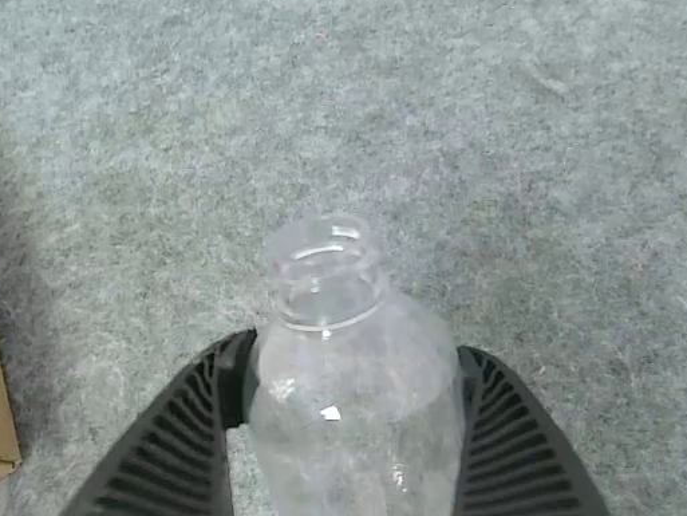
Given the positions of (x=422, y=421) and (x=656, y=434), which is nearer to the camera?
(x=422, y=421)

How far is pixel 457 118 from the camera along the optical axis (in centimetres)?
27.7

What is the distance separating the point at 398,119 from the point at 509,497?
0.219m

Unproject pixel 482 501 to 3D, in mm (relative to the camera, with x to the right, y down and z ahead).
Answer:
(21, 36, 89)

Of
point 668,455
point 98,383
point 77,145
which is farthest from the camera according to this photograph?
point 77,145

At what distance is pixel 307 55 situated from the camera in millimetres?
314

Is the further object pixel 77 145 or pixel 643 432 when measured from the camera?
pixel 77 145

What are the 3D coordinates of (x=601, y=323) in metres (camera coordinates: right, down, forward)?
(0.097, 0.025, 0.222)

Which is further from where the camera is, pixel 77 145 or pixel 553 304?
pixel 77 145

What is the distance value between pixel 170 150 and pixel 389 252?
127 mm

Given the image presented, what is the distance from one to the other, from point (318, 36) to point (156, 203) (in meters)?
0.120

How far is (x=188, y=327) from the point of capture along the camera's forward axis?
0.852ft

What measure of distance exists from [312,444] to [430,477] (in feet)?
0.081

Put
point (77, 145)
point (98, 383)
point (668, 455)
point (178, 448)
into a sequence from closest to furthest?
point (178, 448)
point (668, 455)
point (98, 383)
point (77, 145)

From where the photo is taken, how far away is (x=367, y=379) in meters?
0.119

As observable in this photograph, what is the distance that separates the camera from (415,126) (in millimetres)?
280

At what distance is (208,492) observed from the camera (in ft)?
0.311

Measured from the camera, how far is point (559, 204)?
0.247 metres

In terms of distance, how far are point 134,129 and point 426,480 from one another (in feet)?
0.840

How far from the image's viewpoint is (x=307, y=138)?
290 mm

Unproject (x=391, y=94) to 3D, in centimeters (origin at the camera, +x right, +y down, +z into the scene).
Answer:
(2.3, -7.9, 29.1)

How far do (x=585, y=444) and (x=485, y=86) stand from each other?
164 mm

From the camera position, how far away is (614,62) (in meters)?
0.271
